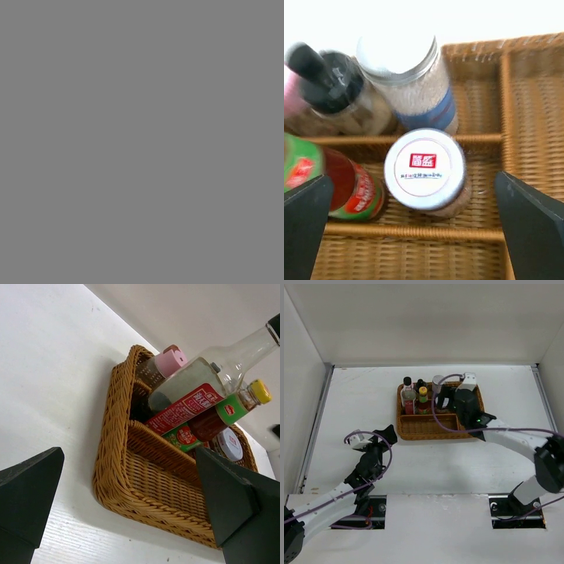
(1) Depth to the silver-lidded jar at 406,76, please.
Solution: 192 millimeters
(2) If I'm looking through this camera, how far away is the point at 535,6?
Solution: 367 millimeters
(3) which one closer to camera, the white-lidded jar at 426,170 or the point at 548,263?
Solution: the point at 548,263
